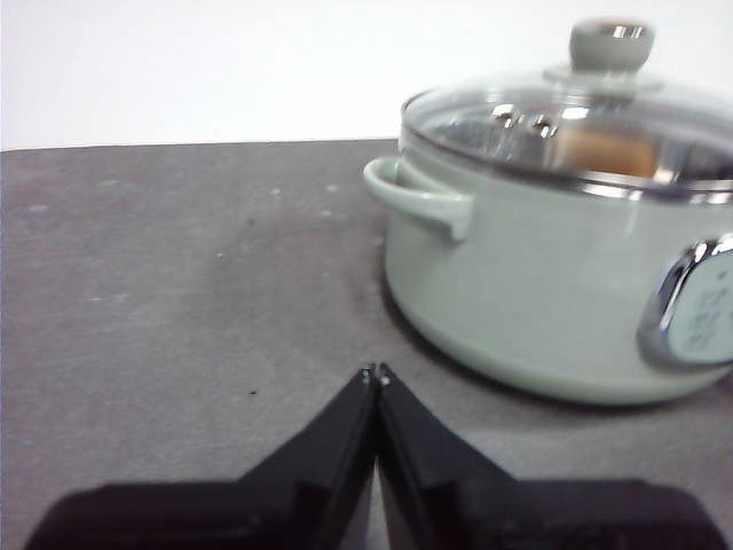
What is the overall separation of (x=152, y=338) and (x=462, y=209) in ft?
0.730

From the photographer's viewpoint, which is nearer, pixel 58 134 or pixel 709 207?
pixel 709 207

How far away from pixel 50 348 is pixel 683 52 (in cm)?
94.4

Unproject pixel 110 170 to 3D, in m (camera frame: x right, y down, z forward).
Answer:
(-0.316, -0.126, 0.624)

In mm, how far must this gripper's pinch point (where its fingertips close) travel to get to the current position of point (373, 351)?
211

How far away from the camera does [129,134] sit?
2.321ft

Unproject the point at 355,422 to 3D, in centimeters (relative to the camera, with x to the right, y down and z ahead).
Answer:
(-0.4, 2.8, 9.8)

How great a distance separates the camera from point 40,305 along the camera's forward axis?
374 millimetres

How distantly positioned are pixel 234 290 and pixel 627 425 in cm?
28.2

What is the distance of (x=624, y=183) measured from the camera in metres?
0.225

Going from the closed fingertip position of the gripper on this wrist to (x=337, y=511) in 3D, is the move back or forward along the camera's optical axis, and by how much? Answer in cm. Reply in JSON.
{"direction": "back", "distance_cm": 5.3}

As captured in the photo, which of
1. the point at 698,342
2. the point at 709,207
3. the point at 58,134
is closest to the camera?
the point at 709,207

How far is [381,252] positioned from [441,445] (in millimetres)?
379

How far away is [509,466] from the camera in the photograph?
0.264 metres

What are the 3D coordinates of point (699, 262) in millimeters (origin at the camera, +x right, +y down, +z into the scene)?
(144, -6, 232)

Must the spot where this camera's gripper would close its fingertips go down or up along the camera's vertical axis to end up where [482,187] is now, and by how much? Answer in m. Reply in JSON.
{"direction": "up", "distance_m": 0.070}

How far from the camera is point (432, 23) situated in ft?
2.378

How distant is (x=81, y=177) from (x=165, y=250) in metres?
0.231

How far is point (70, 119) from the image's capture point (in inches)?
26.78

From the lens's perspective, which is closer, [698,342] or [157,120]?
[698,342]

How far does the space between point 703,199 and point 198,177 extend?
1.745 ft

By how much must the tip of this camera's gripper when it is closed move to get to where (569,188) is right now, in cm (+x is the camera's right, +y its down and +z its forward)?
(8.6, -6.5, 9.8)

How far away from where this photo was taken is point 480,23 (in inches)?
29.11

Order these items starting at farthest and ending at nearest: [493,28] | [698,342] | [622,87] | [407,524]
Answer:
1. [493,28]
2. [622,87]
3. [698,342]
4. [407,524]

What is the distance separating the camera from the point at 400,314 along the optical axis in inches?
14.95

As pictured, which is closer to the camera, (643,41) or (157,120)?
(643,41)

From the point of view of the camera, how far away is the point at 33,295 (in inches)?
15.19
